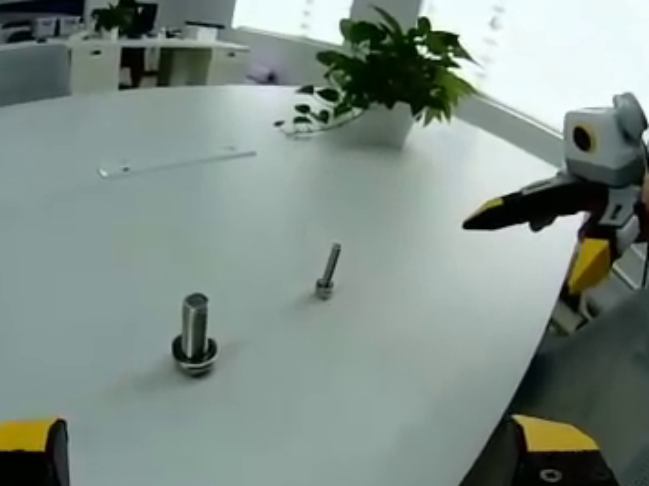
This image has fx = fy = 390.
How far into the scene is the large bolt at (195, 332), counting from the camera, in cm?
25.1 cm

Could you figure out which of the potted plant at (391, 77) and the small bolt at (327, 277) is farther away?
the potted plant

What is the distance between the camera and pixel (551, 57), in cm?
201.3 cm

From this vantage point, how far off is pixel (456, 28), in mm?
2366 mm

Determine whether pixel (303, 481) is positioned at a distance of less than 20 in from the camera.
yes

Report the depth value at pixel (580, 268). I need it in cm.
25.3 cm

